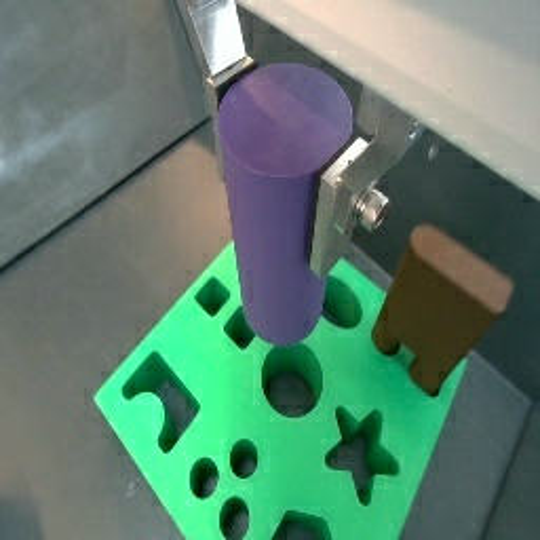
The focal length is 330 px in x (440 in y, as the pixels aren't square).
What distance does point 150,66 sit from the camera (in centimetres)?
47.4

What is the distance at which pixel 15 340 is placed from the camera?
35.0cm

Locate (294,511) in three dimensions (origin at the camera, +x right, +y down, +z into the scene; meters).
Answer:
(0.022, 0.133, 0.239)

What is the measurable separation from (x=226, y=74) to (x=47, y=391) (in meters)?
0.318

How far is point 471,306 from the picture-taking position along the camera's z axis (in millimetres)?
203

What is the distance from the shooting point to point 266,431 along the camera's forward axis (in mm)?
260

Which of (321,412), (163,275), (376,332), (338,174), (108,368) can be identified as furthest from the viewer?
(163,275)

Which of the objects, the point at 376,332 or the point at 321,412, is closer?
the point at 321,412

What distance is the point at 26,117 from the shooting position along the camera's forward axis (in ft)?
1.314

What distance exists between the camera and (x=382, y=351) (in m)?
0.288

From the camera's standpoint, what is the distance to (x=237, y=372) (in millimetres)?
283

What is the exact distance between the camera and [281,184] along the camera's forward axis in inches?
4.30

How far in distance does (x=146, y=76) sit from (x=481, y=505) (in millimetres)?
542

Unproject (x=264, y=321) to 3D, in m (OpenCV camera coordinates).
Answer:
(0.000, 0.021, 0.174)

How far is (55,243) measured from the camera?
0.409 m

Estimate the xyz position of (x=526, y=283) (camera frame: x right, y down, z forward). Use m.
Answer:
(0.231, 0.009, 0.287)

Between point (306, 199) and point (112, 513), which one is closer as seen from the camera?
point (306, 199)

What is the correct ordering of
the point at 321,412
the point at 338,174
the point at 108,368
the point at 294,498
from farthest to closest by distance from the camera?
the point at 108,368
the point at 321,412
the point at 294,498
the point at 338,174

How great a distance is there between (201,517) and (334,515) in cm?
9.5

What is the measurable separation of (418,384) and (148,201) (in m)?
0.359

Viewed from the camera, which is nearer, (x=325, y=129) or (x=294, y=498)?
(x=325, y=129)

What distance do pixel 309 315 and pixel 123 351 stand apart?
9.71 inches

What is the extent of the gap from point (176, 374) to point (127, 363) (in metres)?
0.044
